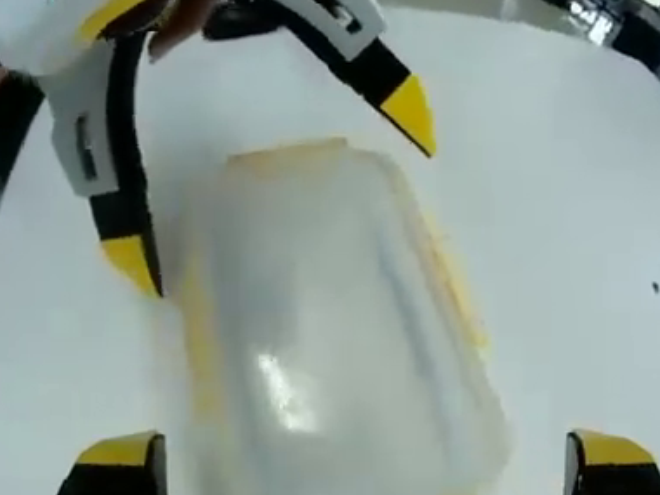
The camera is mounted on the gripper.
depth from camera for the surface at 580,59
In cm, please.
Approximately 48.4 cm.
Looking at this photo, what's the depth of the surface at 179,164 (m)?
Somewhere near 0.272 m.
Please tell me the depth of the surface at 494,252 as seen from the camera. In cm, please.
24.7 cm, roughly.
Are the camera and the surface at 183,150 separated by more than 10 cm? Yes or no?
Yes
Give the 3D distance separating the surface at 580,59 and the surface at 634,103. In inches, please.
Best guess: 4.9 in.
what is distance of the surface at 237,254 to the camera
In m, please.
Looks like 0.233 m.
